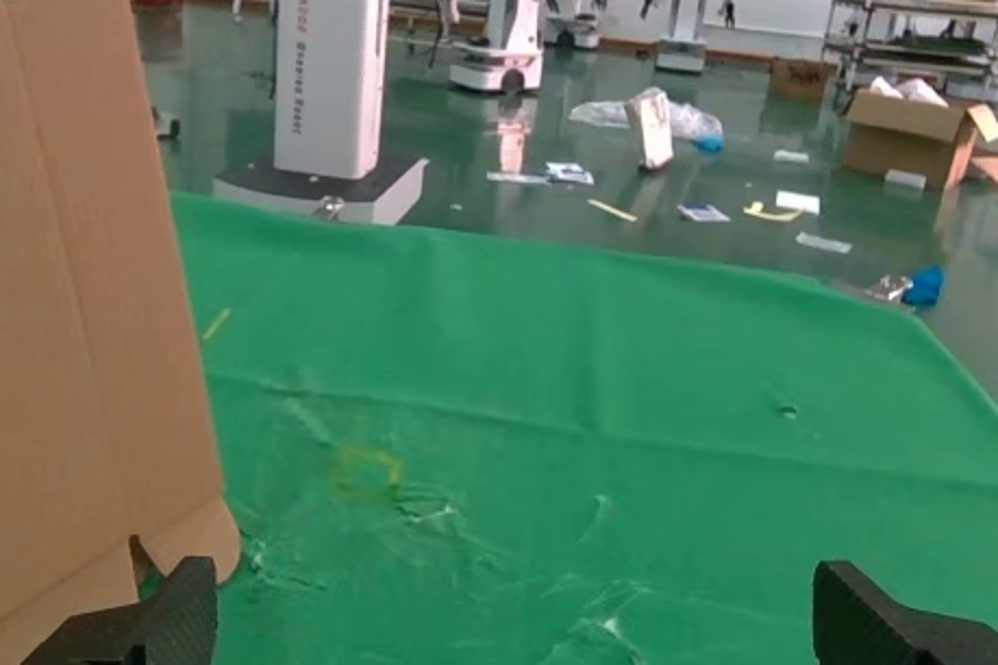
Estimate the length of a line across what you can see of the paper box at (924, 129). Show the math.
Physical span ≈ 34.7 cm
Opposite edges: (919, 175), (927, 104)
Span in pixels = √((927 - 919)² + (175 - 104)²) = 71 px
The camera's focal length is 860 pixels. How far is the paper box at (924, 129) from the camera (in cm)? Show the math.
Depth = focal length × physical span / span in pixels = 860 × 34.7 / 71 = 420.3 cm
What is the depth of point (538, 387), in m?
0.566
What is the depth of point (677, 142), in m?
4.414
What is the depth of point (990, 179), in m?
4.273
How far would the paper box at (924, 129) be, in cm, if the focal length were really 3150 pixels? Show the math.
Depth = focal length × physical span / span in pixels = 3150 × 34.7 / 71 = 1539.5 cm
